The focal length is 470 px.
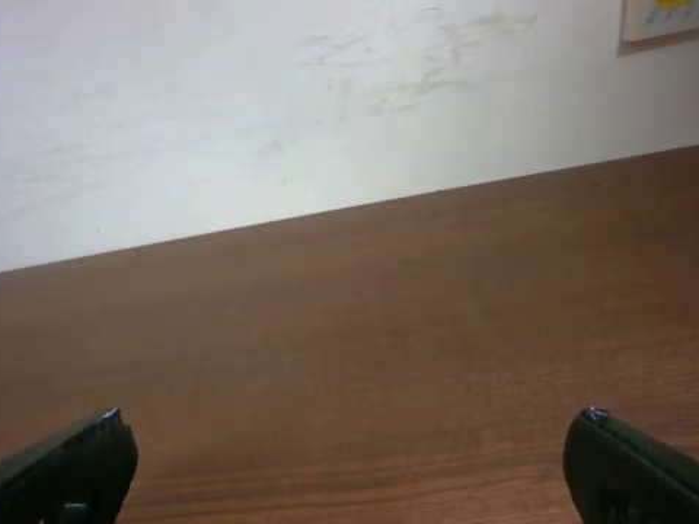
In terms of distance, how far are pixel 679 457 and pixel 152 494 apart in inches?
12.21

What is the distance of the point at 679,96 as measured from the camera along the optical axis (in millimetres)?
566

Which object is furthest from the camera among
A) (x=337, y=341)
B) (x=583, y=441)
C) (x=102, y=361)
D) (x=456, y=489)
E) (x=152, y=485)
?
(x=102, y=361)

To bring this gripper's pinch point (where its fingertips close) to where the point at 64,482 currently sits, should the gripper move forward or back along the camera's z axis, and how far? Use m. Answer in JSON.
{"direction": "back", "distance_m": 0.020}

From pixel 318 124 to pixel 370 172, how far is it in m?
0.090

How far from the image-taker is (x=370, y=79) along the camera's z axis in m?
0.549

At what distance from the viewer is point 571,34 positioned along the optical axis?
53.0 centimetres

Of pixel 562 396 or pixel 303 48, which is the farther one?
pixel 303 48

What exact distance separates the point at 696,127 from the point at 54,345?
0.780 m

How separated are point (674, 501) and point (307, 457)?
0.261m

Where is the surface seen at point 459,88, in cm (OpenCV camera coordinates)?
(13.0, -20.5, 55.6)

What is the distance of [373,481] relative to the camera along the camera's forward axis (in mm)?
277

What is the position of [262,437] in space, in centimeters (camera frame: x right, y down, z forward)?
(-5.9, 11.9, 32.0)

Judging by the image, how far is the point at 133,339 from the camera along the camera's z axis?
454 mm

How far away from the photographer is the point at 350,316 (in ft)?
1.381

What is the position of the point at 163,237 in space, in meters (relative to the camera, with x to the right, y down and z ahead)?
(-0.254, -0.033, 0.644)

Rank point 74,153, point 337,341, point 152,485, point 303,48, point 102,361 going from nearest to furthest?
point 152,485 < point 337,341 < point 102,361 < point 303,48 < point 74,153

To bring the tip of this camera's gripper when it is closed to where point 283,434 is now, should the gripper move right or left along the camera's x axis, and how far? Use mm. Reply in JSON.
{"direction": "left", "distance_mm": 44}

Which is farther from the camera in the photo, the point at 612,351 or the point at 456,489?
the point at 612,351

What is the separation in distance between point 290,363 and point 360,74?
0.347 meters

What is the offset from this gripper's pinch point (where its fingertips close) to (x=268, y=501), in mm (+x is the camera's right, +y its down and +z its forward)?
(-47, 107, 183)

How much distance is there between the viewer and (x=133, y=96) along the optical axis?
0.552m

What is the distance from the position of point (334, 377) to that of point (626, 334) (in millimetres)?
216

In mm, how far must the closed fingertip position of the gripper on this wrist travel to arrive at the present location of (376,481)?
205

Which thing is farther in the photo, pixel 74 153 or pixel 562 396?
pixel 74 153

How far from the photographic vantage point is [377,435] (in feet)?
0.998

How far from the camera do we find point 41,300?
1.850ft
